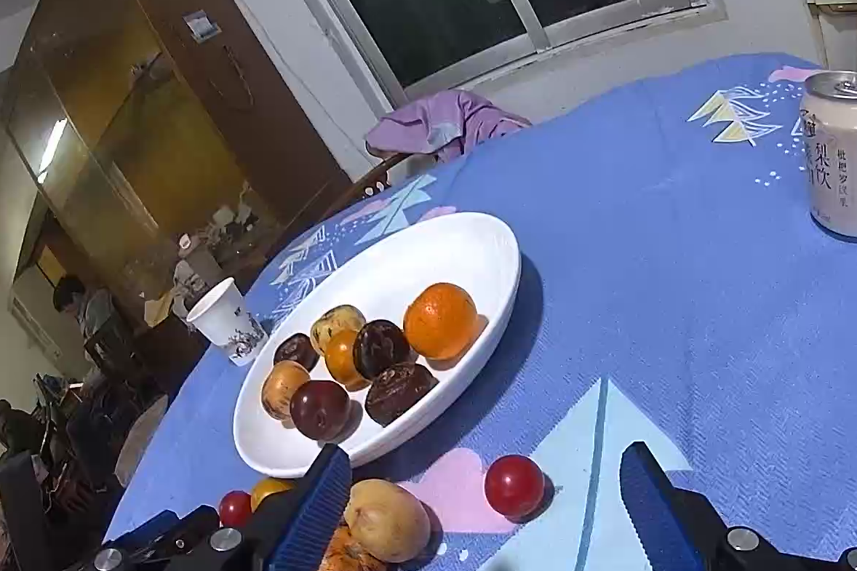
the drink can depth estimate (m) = 0.164
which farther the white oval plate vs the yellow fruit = white oval plate
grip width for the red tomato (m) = 0.029
